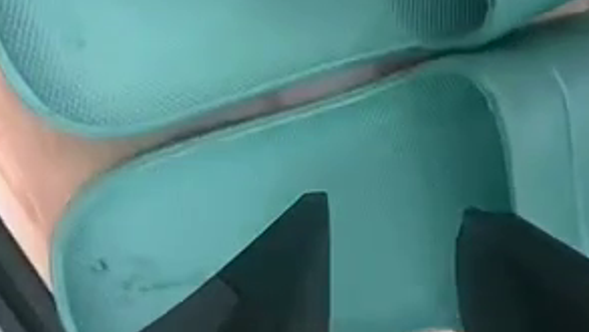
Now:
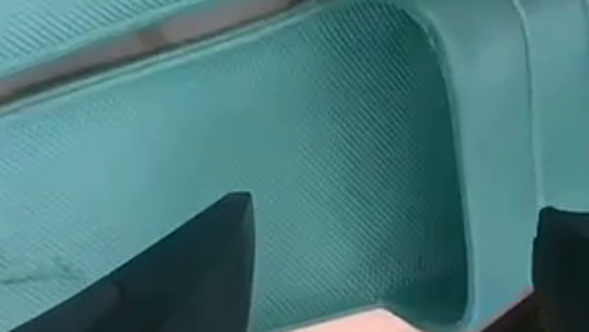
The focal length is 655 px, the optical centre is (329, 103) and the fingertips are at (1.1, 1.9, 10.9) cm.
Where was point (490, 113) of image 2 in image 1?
[536, 164]
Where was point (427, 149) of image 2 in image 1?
[489, 196]
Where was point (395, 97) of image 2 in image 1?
[463, 150]
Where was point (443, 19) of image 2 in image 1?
[499, 88]
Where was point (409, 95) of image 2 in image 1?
[474, 149]
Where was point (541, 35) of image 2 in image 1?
[578, 102]
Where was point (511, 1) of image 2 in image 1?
[554, 75]
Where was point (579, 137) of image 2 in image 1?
out of view
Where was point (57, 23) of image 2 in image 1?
[207, 86]
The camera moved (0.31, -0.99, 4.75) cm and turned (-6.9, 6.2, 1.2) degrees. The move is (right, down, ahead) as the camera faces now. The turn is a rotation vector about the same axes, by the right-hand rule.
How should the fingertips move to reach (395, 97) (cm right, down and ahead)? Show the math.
In image 1: (463, 150)
Lens distortion: small
Corrected for the turn = (463, 150) rotated by (6.9, -6.2, -1.2) degrees = (390, 69)
Disparity in y = 69 - 97 = -28 px
Pixels from centre = 69 - 103 = -34 px
Depth = (focal length * move down - pixels from centre * move ahead) / disparity = (655 * (-0.99) - (-34) * 4.75) / (-28) = (-648.45 - (-161.5)) / (-28) = -486.95 / (-28) = 17.4 cm
Right of the camera = (x - centre x) * depth / focal length = (395 - 329) * 17.4 / 655 = 1.8 cm
Down from the camera = (y - centre y) * depth / focal length = (97 - 103) * 17.4 / 655 = -0.2 cm
From the fingertips = (right, down, depth) - fingertips = (1.8, -0.2, 17.4) - (1.1, 1.9, 10.9) = (0.7, -2.1, 6.5) cm
Is that point where the fingertips would close? no
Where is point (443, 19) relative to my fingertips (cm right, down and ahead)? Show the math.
In image 1: (499, 88)
Lens distortion: small
Corrected for the turn = (499, 88) rotated by (6.9, -6.2, -1.2) degrees = (425, 7)
Disparity in x = 425 - 443 = -18 px
Pixels from centre = 425 - 329 = 96 px
Depth = (focal length * move right - pixels from centre * move ahead) / disparity = (655 * 0.31 - 96 * 4.75) / (-18) = (203.05 - 456) / (-18) = -252.95 / (-18) = 14.1 cm
Right of the camera = (x - centre x) * depth / focal length = (443 - 329) * 14.1 / 655 = 2.5 cm
Down from the camera = (y - centre y) * depth / focal length = (19 - 103) * 14.1 / 655 = -1.8 cm
From the fingertips = (right, down, depth) - fingertips = (2.5, -1.8, 14.1) - (1.1, 1.9, 10.9) = (1.4, -3.7, 3.2) cm
Is that point where the fingertips would close? no
